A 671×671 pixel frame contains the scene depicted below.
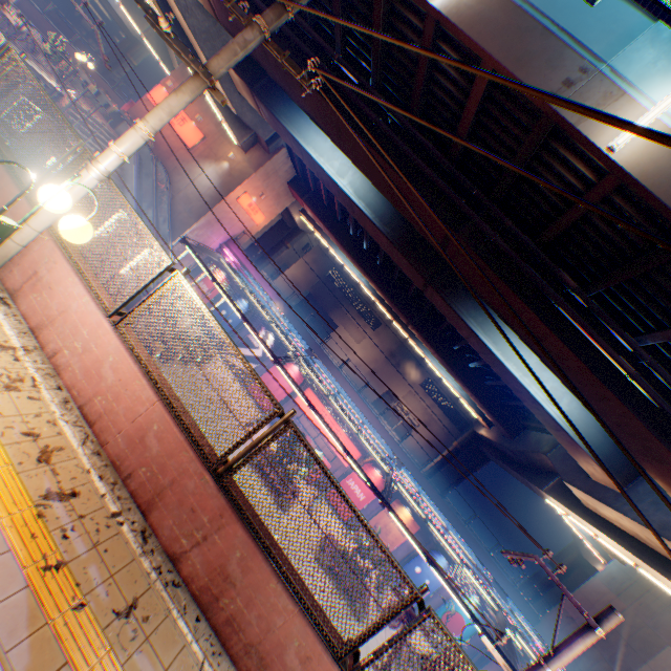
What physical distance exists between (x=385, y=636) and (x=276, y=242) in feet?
118

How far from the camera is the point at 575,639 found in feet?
17.1

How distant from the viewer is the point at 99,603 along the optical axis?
10.5ft

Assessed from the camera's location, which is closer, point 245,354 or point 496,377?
point 496,377

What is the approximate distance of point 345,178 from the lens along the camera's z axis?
16.5m

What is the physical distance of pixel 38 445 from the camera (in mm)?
3762

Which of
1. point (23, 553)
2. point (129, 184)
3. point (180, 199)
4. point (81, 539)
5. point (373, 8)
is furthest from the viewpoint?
point (180, 199)

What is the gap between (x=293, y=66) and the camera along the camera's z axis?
4.15 meters

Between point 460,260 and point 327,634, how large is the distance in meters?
10.1

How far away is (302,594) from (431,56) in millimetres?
5189

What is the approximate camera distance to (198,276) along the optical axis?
29.9 meters

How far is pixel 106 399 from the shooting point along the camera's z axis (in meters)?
4.48

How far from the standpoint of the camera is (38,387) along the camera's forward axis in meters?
4.27

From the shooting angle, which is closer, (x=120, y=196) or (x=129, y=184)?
(x=120, y=196)

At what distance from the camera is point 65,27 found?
4481 cm

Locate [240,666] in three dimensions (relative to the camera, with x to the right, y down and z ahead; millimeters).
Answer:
(-1085, 3782, 3836)

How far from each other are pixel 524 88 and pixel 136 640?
543 centimetres

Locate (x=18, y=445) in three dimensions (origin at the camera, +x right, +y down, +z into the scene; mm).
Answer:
(-3388, 1170, 3584)

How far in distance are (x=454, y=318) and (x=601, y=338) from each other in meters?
6.92

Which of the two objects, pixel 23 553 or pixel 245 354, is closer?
pixel 23 553

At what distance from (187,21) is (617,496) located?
2776 centimetres

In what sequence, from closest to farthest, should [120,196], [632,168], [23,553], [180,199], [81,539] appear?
[23,553]
[81,539]
[120,196]
[632,168]
[180,199]

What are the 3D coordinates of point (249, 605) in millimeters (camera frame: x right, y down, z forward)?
(-1007, 3143, 3906)
